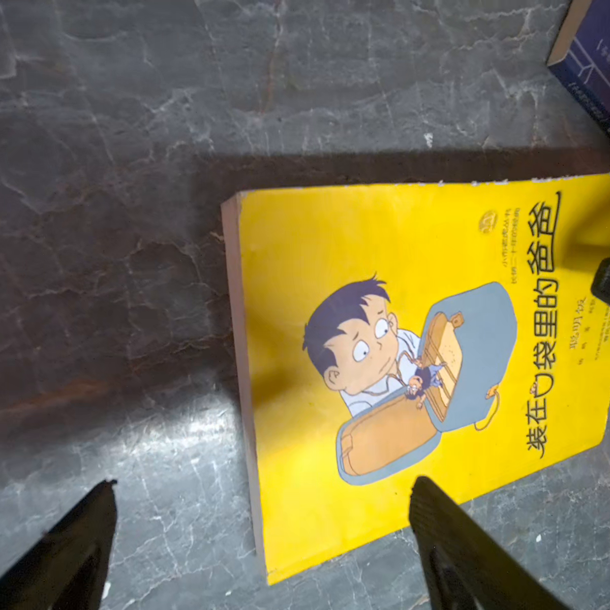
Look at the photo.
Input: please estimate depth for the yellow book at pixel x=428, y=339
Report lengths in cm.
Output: 14.2cm
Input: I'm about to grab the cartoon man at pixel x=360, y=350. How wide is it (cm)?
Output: 3.7cm
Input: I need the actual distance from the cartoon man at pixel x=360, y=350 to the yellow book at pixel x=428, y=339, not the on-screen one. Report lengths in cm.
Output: 3.3cm
